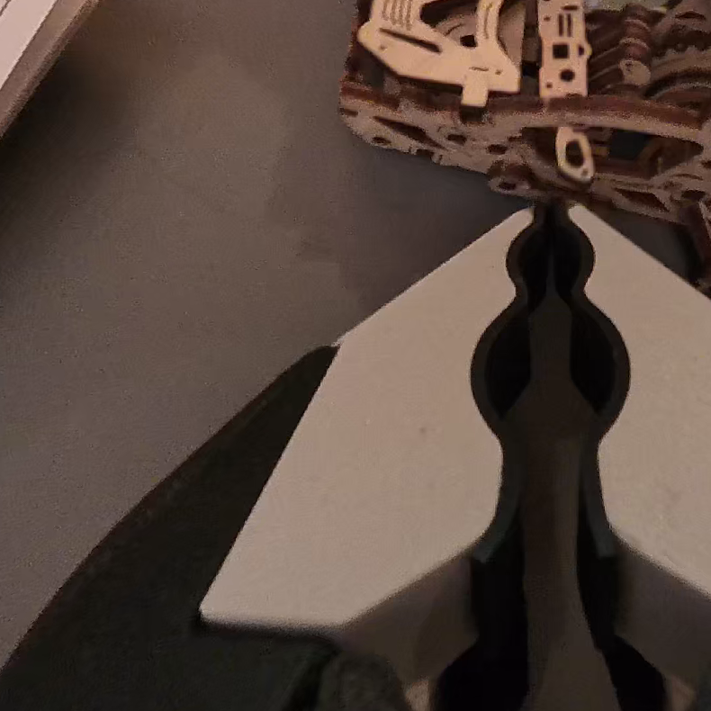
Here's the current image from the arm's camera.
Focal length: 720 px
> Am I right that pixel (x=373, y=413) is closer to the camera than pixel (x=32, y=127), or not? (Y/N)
Y
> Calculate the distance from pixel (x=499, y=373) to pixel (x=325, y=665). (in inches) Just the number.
1.8
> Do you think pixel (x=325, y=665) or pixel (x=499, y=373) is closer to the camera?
pixel (x=325, y=665)
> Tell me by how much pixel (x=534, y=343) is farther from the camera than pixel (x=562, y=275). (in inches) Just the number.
1.1
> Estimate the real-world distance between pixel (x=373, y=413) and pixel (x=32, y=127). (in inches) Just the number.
3.5
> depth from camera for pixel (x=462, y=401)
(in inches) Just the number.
3.4
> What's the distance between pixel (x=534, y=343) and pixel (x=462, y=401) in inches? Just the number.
2.7
